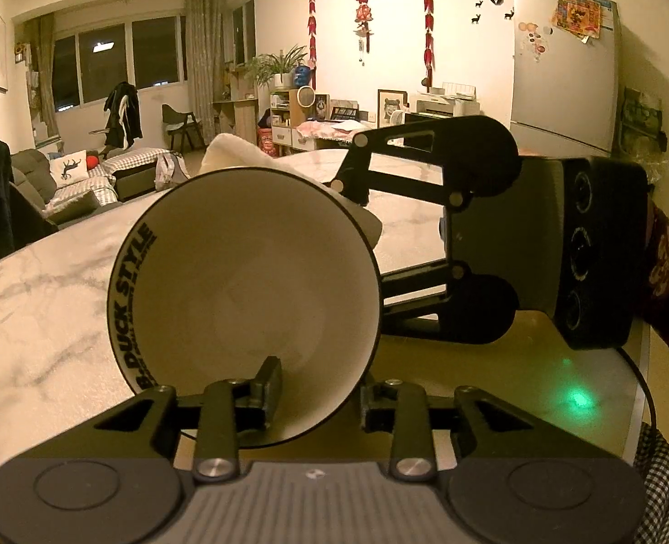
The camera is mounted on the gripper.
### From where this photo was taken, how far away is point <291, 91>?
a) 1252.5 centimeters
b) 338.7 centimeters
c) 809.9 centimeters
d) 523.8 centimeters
b

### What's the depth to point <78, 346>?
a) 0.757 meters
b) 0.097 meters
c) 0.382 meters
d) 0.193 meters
d

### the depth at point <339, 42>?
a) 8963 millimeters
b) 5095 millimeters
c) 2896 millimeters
c

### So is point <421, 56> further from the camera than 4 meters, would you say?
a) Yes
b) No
b

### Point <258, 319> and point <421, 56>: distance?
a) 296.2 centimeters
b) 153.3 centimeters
a

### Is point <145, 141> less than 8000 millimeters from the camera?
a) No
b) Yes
b

